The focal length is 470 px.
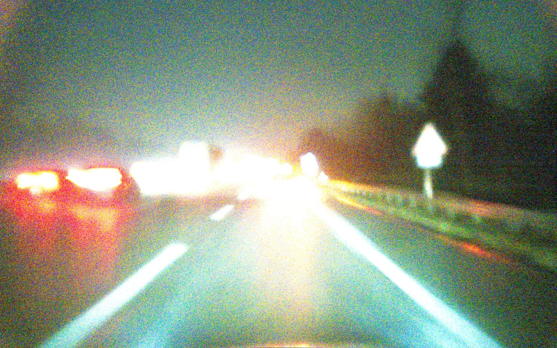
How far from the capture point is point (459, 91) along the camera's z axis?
21.4m

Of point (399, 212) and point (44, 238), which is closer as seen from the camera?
point (44, 238)

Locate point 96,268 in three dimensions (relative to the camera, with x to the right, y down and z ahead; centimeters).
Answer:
(-302, 150, 759)

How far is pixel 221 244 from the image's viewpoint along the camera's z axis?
9858mm

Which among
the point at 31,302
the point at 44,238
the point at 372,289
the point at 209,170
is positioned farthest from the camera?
the point at 209,170

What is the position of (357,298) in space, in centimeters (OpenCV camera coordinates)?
(93, 151, 583)

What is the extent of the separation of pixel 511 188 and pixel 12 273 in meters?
17.0

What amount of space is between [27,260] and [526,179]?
56.3ft

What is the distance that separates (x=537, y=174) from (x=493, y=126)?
2.57m

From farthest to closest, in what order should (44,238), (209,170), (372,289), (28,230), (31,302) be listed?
(209,170) → (28,230) → (44,238) → (372,289) → (31,302)

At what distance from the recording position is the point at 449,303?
5.62 metres

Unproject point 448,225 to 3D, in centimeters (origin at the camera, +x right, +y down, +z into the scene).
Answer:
(469, 147, 1331)

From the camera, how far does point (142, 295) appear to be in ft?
19.0

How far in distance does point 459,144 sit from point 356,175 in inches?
783

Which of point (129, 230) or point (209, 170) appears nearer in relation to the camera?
point (129, 230)

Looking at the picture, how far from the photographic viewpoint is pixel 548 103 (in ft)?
74.0

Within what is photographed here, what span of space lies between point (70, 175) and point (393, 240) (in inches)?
538

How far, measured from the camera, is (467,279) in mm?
6907

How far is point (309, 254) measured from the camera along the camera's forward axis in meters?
8.73

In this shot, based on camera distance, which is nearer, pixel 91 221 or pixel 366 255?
pixel 366 255

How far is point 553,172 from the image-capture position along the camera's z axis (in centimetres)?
1824

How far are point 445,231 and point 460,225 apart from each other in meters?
0.83

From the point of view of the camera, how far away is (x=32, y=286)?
243 inches
